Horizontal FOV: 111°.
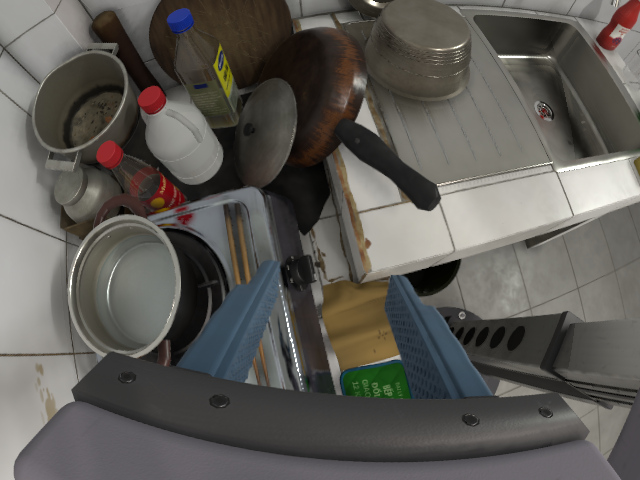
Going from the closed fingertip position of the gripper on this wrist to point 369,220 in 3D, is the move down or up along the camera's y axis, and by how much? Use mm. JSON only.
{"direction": "up", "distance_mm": 56}

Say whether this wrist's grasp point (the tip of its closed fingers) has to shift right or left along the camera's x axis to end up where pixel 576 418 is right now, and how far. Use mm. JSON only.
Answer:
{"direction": "right", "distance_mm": 60}

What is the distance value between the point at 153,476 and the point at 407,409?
0.185 ft

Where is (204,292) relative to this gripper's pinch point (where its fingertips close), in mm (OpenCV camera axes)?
(-177, 48, 252)

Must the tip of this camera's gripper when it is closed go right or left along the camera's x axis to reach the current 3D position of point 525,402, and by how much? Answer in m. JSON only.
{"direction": "right", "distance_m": 0.047}

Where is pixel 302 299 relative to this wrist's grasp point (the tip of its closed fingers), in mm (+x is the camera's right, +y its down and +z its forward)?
(-35, 61, 285)

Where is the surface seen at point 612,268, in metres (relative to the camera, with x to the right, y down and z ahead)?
(1.445, 0.141, 1.181)

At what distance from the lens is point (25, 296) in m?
0.350

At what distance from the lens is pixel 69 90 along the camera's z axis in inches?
17.21

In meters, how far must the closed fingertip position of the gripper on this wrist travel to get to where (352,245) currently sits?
0.316

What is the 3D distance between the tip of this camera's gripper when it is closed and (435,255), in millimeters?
285

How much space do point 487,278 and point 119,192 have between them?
1269 mm

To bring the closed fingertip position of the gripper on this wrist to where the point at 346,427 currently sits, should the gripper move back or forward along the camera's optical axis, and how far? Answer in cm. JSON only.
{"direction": "back", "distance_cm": 14.4}

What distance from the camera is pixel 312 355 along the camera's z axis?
0.464m

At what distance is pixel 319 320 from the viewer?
1.746 feet

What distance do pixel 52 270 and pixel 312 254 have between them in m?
0.456

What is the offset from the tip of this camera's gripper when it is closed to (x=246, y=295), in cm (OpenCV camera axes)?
(-4.2, -0.4, -6.0)

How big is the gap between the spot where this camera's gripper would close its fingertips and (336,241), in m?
0.360

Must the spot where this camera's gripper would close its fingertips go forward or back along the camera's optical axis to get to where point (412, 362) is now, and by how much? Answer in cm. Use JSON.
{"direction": "back", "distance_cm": 7.3}

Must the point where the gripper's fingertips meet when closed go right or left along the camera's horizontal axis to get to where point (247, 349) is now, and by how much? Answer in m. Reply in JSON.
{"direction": "left", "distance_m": 0.036}
